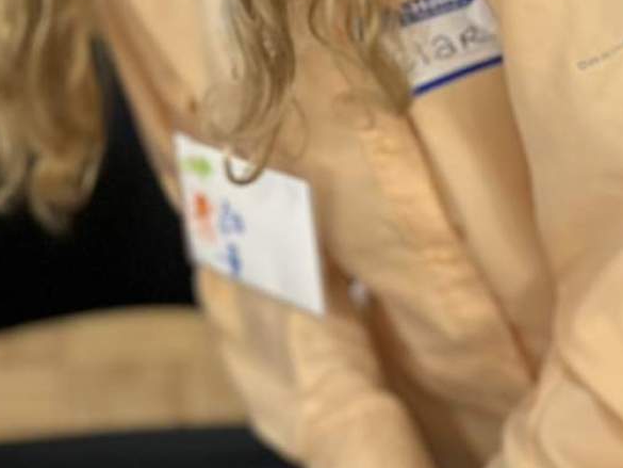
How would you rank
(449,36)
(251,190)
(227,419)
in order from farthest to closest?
(227,419), (251,190), (449,36)

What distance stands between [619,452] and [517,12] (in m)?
0.26

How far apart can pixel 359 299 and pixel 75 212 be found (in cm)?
40

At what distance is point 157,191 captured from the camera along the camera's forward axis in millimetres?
1429

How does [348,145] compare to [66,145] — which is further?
[66,145]

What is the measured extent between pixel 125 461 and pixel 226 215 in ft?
1.69

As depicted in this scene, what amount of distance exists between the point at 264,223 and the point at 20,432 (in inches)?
53.2

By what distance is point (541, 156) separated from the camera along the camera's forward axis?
2.57 feet

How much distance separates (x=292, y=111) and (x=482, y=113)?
116 mm

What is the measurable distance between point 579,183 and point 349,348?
1.06 feet

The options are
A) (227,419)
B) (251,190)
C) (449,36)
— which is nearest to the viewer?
(449,36)

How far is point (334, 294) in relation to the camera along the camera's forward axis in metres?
1.06

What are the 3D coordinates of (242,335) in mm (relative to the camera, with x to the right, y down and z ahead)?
(-52, 75, 1123)

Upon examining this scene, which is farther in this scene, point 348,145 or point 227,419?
point 227,419

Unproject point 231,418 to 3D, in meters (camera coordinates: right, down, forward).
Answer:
(-0.12, 0.27, 2.25)

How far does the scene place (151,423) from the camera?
2.25 metres

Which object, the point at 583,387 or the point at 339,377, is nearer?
the point at 583,387

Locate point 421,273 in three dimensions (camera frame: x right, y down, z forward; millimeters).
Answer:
(70, 25, 944)

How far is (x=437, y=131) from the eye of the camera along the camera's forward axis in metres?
0.86

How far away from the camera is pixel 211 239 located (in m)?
1.03

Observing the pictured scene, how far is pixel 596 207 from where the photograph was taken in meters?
0.79

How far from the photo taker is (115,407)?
229 centimetres

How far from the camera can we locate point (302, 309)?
1036 millimetres
